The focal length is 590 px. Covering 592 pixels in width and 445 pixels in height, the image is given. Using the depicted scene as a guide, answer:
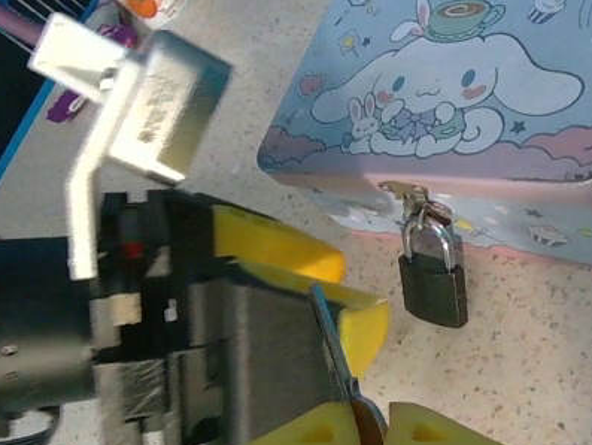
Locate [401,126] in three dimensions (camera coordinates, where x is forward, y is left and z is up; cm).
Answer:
(23.3, -4.3, 3.9)

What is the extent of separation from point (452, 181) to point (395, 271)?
100 mm

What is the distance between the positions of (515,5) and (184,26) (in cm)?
47.1

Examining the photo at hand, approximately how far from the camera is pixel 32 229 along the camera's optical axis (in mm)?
624

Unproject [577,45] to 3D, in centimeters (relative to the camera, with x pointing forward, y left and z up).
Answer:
(19.3, -9.8, 6.2)

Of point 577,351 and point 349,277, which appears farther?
point 349,277

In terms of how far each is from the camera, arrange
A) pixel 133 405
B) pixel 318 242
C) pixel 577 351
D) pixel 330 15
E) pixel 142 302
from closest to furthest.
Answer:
1. pixel 133 405
2. pixel 142 302
3. pixel 577 351
4. pixel 318 242
5. pixel 330 15

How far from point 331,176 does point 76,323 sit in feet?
0.379

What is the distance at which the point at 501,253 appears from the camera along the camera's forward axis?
26.1cm

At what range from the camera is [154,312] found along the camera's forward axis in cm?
19.3

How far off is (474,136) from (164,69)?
0.108 meters

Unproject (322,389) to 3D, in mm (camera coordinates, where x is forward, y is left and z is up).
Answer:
(181, -9, -51)

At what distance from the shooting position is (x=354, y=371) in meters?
0.187

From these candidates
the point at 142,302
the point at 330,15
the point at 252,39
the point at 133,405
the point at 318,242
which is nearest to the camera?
the point at 133,405

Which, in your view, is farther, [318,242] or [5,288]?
[318,242]

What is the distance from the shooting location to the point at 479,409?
0.233 m

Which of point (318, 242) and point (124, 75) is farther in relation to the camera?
point (318, 242)

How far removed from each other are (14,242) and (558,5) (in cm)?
20.9

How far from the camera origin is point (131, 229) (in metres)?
0.207

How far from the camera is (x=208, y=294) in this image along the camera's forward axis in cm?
17.1

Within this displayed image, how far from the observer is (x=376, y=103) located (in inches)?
9.83

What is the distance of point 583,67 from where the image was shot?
0.187 m

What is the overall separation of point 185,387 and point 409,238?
0.395ft
